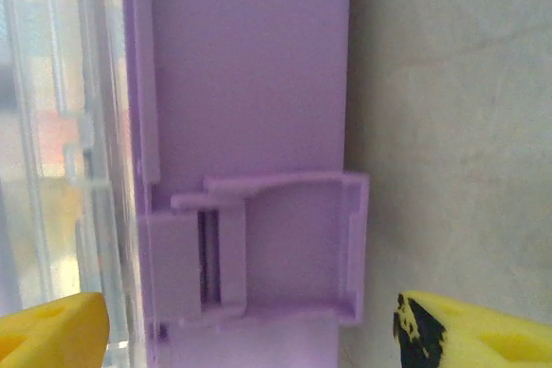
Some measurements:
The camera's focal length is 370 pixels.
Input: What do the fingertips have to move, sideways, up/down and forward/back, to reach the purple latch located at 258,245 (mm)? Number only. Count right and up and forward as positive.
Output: [3, 4, 22]
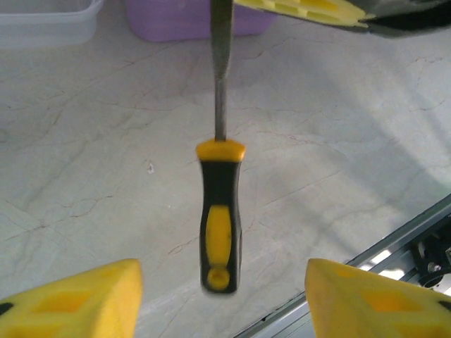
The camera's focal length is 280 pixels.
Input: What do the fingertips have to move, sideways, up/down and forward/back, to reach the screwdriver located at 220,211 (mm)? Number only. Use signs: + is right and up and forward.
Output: [-1, 17, 12]
